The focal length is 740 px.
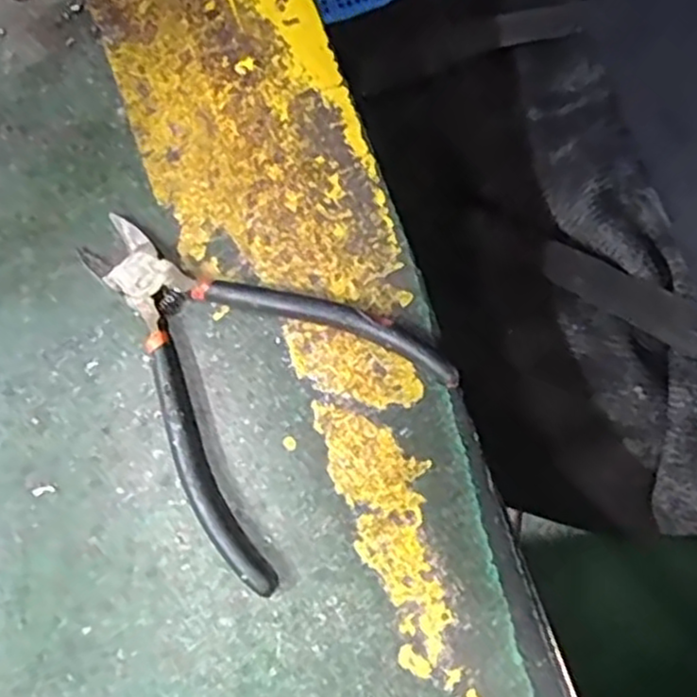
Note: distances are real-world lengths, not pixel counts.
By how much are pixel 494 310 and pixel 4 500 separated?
237 mm

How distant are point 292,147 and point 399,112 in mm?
179

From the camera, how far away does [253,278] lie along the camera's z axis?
29.5 centimetres

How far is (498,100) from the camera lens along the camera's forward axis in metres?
0.440

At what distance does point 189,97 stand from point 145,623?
0.208 m

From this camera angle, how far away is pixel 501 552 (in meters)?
0.277

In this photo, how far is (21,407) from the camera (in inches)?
11.01

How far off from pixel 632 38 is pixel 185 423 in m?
0.299

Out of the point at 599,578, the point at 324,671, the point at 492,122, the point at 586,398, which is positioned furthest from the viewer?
the point at 599,578

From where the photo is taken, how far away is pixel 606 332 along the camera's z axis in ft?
1.154

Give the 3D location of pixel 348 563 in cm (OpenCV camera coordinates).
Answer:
(0.0, 8.0, 27.4)

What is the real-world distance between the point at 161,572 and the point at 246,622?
0.036 meters

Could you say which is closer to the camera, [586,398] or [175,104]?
[175,104]

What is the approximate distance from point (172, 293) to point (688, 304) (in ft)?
0.780

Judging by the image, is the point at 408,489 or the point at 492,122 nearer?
the point at 408,489

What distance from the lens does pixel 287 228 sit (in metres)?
0.299

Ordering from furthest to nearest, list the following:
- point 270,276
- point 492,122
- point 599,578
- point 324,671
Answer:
point 599,578 > point 492,122 > point 270,276 > point 324,671

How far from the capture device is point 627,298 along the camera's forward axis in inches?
14.11

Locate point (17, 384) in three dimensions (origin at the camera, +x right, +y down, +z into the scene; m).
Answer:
(-0.126, 0.014, 0.282)

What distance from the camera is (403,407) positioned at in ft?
0.938

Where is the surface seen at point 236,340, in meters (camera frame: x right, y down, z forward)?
(-0.044, -0.003, 0.290)

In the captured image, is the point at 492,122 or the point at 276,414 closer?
the point at 276,414

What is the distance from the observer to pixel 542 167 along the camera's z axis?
0.397 m
